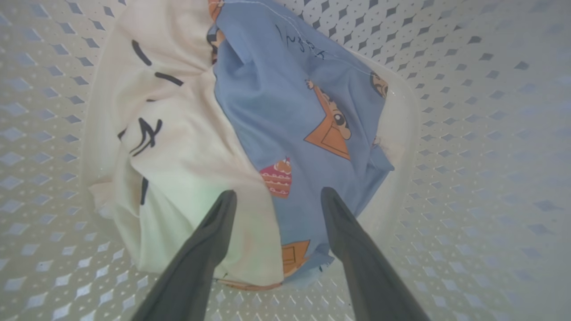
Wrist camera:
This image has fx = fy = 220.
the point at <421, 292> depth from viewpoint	14 cm
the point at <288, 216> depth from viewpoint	12 cm
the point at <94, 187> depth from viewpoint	14 cm
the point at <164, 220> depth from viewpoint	11 cm
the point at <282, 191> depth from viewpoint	11 cm
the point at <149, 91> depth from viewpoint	11 cm
